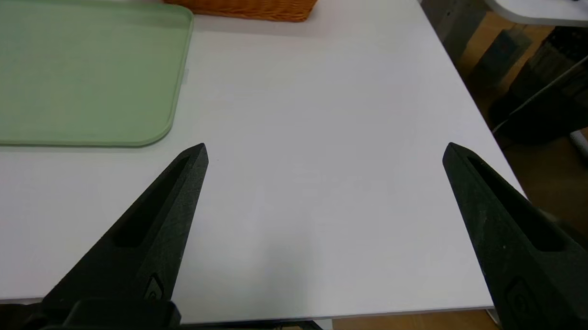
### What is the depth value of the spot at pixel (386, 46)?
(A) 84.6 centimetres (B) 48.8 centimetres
(B)

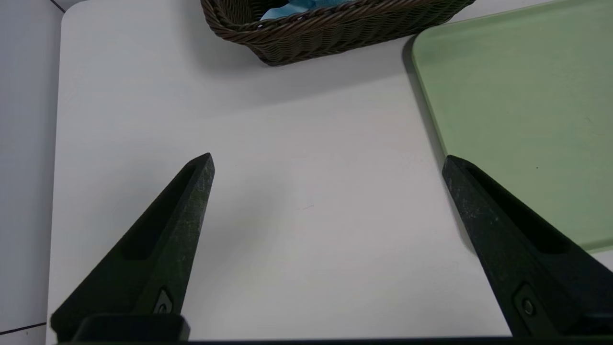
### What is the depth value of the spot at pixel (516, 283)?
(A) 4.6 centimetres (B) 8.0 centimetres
(B)

